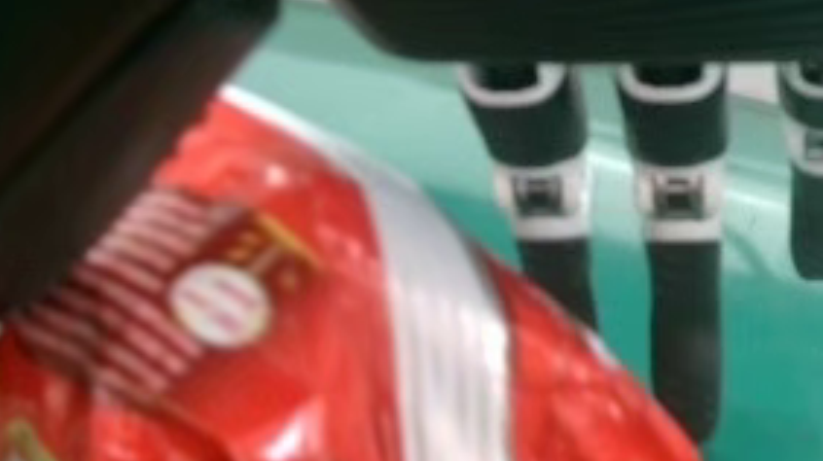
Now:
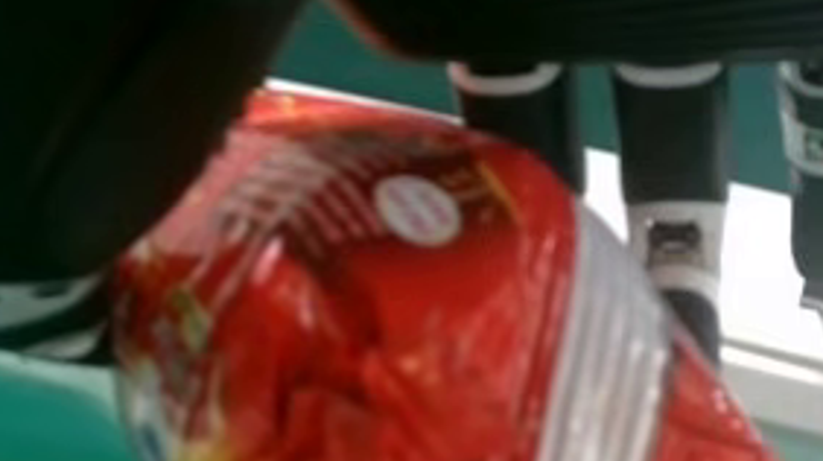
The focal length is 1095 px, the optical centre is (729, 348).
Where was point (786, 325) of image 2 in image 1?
out of view
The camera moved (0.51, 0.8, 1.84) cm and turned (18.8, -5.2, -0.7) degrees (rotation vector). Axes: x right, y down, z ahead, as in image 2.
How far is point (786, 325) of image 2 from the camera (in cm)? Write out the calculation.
In image 1: out of view, so can't triangulate
Depth ≈ 43.7 cm
